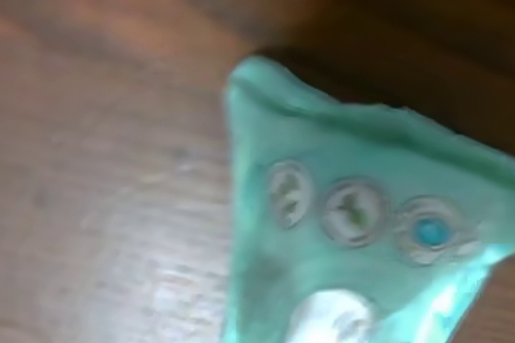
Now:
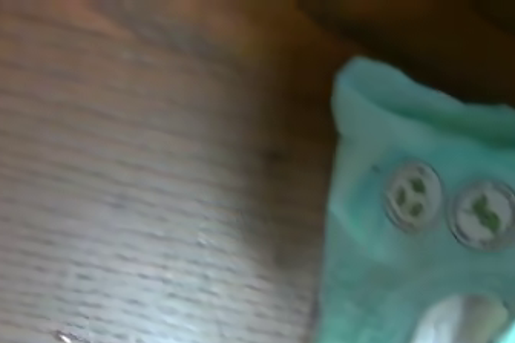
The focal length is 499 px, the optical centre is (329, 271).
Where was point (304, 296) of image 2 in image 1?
[221, 285]
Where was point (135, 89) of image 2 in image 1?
[44, 90]
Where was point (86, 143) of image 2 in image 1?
[3, 142]
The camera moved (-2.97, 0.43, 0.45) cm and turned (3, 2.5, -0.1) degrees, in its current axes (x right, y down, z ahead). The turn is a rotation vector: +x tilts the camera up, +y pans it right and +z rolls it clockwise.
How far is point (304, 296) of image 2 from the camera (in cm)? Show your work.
In image 1: (221, 285)
Lens distortion: small
Without the rotation = (221, 285) rotated by (-3, -2.5, 0.1) degrees = (198, 311)
Parallax in x = 198 - 304 = -106 px
Pixels from centre = 198 - 329 = -131 px
Depth = (focal length * move right - pixels from centre * move ahead) / parallax = (499 * (-2.97) - (-131) * 0.45) / (-106) = (-1482.03 - (-58.95)) / (-106) = -1423.08 / (-106) = 13.4 cm
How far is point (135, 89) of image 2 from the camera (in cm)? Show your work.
In image 1: (44, 90)
Lens distortion: small
Without the rotation = (44, 90) rotated by (-3, -2.5, 0.1) degrees = (20, 114)
Parallax in x = 20 - 135 = -115 px
Pixels from centre = 20 - 329 = -309 px
Depth = (focal length * move right - pixels from centre * move ahead) / parallax = (499 * (-2.97) - (-309) * 0.45) / (-115) = (-1482.03 - (-139.05)) / (-115) = -1342.98 / (-115) = 11.7 cm
